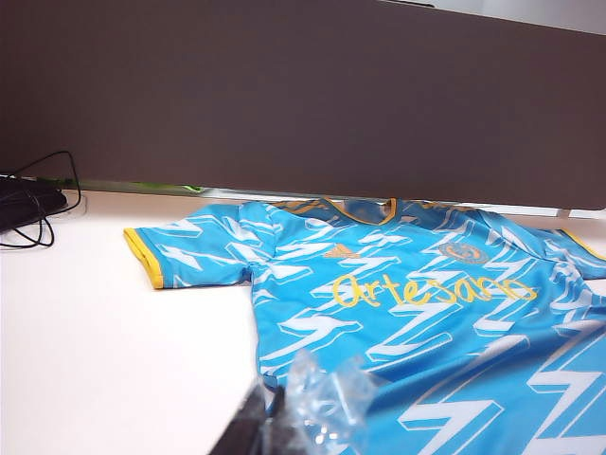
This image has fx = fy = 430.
Laterally, the jersey @ x=407, y=314 lies away from the gripper tips by 4.5 inches right.
